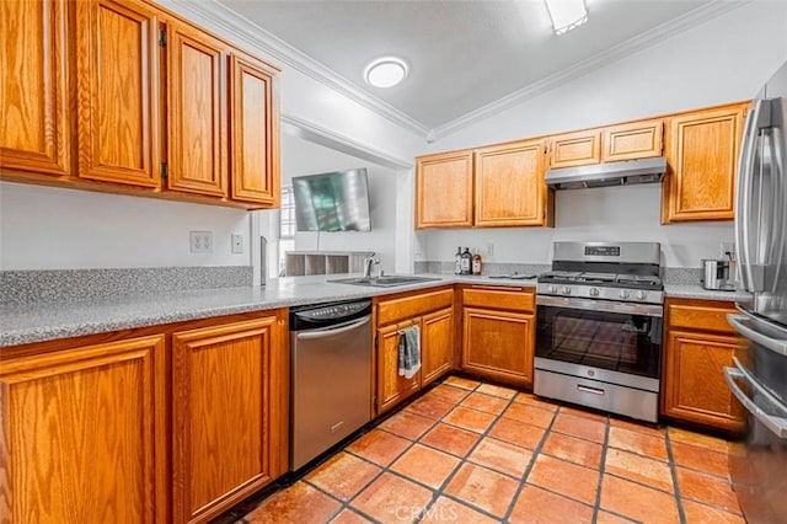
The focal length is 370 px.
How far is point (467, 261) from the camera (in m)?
3.654
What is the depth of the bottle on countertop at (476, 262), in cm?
367.4
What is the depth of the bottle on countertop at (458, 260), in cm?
369.9
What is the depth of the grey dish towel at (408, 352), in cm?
248.4
